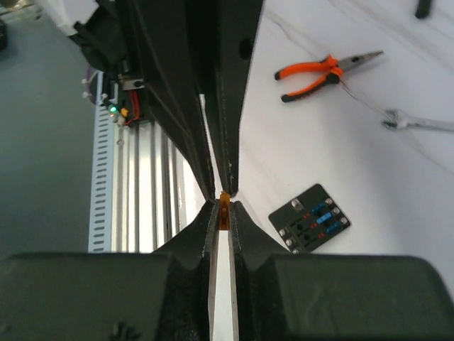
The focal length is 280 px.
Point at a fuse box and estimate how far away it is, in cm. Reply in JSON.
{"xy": [310, 217], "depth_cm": 35.8}
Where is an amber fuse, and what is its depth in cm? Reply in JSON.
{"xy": [224, 202], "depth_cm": 13.8}
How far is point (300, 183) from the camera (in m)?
0.393
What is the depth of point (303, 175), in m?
0.396
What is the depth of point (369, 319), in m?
0.029
